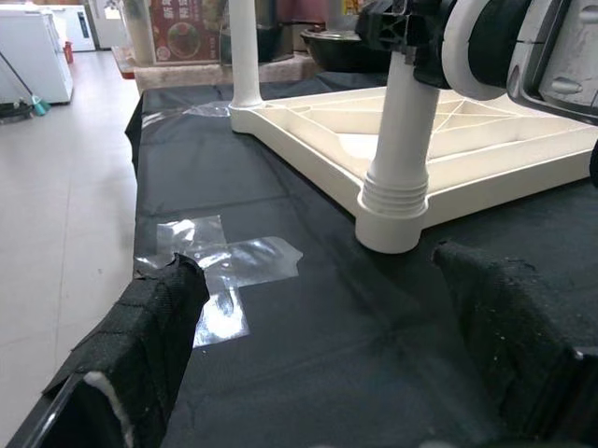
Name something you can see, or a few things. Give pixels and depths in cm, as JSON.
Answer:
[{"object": "tape", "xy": [224, 271], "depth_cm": 27.3}]

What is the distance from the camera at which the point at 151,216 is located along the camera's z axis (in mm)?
340

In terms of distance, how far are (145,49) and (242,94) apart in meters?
0.653

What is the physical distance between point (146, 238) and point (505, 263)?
0.287 metres

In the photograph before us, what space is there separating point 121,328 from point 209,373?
0.145 meters

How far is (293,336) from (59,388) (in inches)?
6.79

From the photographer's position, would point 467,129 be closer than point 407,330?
No

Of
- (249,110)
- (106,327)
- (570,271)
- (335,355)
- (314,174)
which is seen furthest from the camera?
(249,110)

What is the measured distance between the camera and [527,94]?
166mm

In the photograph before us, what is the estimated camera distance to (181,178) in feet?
1.336

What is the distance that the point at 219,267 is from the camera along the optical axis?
0.910ft

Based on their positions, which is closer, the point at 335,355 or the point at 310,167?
the point at 335,355

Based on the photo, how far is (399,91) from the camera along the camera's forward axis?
236 millimetres

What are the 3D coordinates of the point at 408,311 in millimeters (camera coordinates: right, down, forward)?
(69, 57, 241)

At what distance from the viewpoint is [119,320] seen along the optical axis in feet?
0.233

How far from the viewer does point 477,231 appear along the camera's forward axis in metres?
0.322

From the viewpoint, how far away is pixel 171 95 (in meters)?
0.723

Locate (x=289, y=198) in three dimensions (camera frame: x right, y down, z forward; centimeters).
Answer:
(-1.2, -2.4, 37.0)
